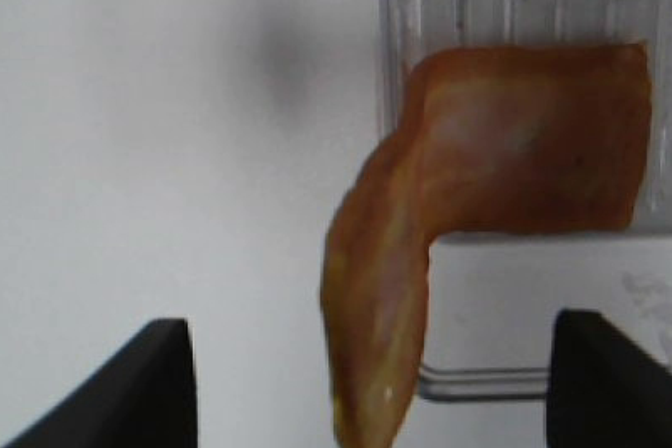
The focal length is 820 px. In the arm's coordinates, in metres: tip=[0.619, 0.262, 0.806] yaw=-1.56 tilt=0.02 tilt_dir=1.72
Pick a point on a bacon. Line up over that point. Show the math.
Bacon: at (460, 183)
Spot straight below the gripper: (366, 373)
Error right in the picture ~ 0.020 m
Error up in the picture ~ 0.002 m
Picture right, in the arm's axes = (cos(yaw), sin(yaw)) = (cos(-1.56), sin(-1.56)) = (0.011, -1.000)
Picture up, in the arm's axes = (-sin(yaw), cos(yaw)) = (1.000, 0.011)
Move = error right * picture right + error up * picture up = 0.020 * (0.011, -1.000) + 0.002 * (1.000, 0.011) = (0.002, -0.020) m
Goal = tip + move = (0.619, 0.262) + (0.002, -0.020) = (0.621, 0.242) m
Distance to move = sqrt(0.002**2 + (-0.020)**2) = 0.02010 m
Lined up before moving (within 0.02 m)? 0.02010 >= 0.02, so no
